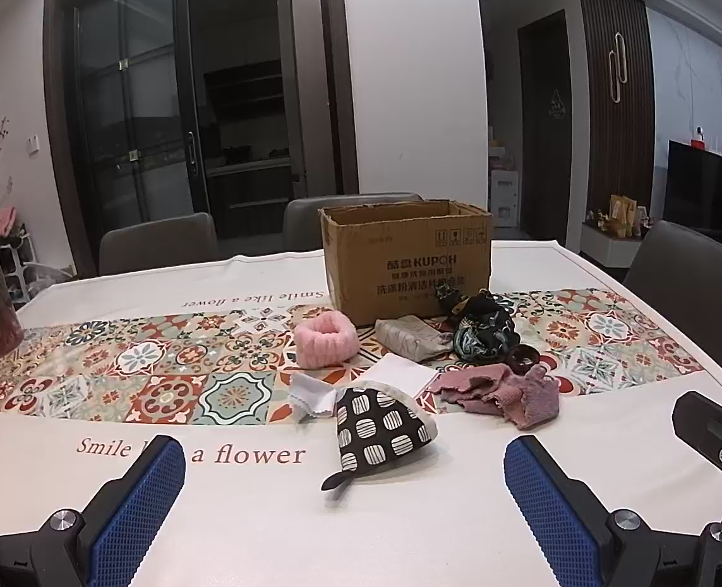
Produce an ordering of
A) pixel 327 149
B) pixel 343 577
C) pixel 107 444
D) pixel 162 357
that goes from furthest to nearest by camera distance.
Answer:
pixel 327 149
pixel 162 357
pixel 107 444
pixel 343 577

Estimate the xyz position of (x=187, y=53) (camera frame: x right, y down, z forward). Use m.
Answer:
(-0.790, -1.152, 1.441)

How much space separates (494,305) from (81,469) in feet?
1.755

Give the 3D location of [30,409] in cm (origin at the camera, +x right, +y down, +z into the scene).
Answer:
(-47.6, 15.5, 39.0)

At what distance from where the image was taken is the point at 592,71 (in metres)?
2.051

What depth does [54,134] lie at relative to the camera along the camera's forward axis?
1427 mm

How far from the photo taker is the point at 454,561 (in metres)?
0.231

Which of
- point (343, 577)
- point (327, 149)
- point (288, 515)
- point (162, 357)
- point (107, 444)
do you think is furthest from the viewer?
point (327, 149)

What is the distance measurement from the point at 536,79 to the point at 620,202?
1.545 meters

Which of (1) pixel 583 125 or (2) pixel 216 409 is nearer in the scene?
(2) pixel 216 409

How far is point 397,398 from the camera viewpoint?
33.6 cm

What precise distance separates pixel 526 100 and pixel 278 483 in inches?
156.57

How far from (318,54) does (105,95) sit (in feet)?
3.603

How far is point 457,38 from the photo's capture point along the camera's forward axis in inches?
55.07

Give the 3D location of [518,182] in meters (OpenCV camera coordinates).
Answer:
(1.594, -1.142, 3.616)

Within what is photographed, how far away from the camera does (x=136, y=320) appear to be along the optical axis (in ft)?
2.088

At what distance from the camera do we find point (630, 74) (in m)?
2.005

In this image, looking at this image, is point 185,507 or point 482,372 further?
point 482,372

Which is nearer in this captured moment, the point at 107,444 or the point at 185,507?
the point at 185,507

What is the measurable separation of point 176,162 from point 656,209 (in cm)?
335.2

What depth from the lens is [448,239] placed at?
0.531 metres

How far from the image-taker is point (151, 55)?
1.428 meters

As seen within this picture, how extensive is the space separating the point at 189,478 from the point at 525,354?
410 millimetres
